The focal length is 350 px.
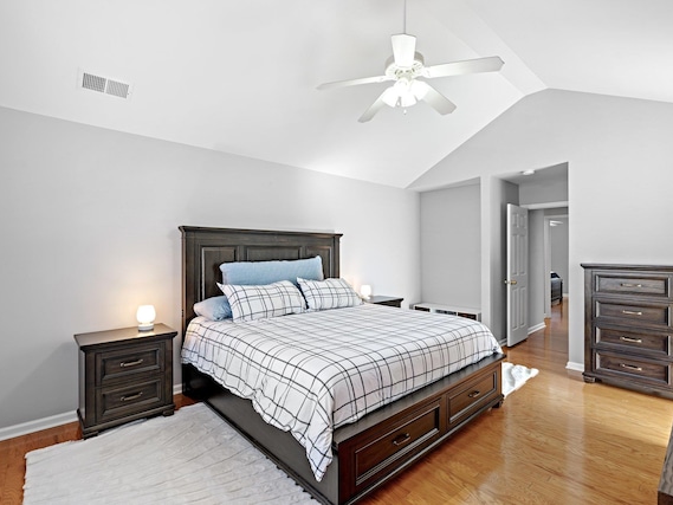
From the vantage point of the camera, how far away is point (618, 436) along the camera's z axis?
101 inches

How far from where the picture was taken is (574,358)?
12.8ft

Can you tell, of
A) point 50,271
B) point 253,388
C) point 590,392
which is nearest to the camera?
point 253,388

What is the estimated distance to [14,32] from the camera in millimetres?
2197

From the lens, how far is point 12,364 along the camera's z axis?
8.61 ft

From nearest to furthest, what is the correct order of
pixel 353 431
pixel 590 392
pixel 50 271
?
pixel 353 431 → pixel 50 271 → pixel 590 392

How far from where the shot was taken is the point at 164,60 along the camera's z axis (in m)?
2.64

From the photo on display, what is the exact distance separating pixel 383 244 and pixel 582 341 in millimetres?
2769

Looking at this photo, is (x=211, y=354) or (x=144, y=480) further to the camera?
(x=211, y=354)

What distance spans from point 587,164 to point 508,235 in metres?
1.27

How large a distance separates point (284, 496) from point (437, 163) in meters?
4.75

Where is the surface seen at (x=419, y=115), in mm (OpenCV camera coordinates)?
(985, -1633, 4224)

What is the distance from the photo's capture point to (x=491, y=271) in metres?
4.88

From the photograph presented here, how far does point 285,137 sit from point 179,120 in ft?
3.52

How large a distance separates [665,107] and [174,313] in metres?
5.09

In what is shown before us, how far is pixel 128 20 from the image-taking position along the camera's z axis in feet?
7.55

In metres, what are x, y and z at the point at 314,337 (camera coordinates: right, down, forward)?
(-0.16, 0.61, 2.53)

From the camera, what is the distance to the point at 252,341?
97.9 inches

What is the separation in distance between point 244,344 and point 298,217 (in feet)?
7.27

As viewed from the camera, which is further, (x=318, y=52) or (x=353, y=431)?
(x=318, y=52)

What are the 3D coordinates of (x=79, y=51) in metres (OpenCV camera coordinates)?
(-1.74, -1.36, 2.40)

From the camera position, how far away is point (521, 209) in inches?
203

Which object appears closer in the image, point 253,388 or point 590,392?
point 253,388
